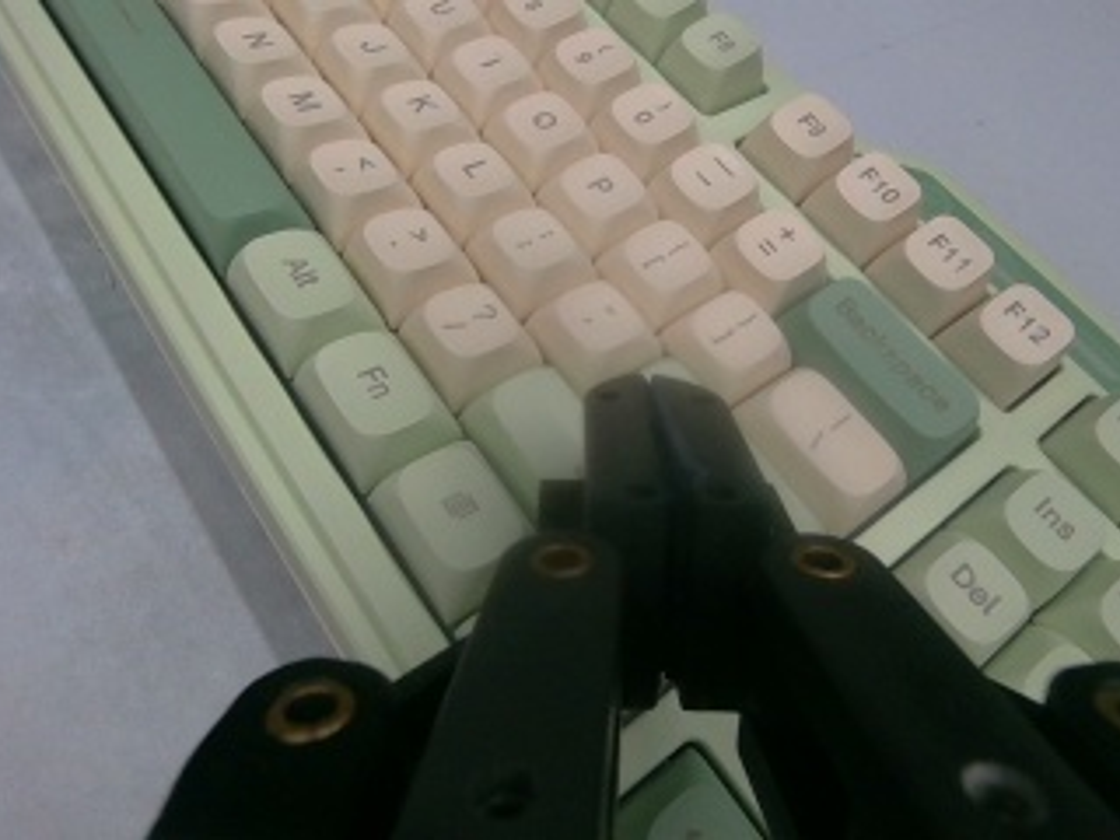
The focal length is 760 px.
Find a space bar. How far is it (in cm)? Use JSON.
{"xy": [229, 197], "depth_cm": 12.5}
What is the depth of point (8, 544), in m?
0.117
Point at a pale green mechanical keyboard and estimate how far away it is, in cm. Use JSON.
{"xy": [449, 208], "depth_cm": 13.5}
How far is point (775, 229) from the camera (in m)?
0.140
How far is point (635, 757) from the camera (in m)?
0.099
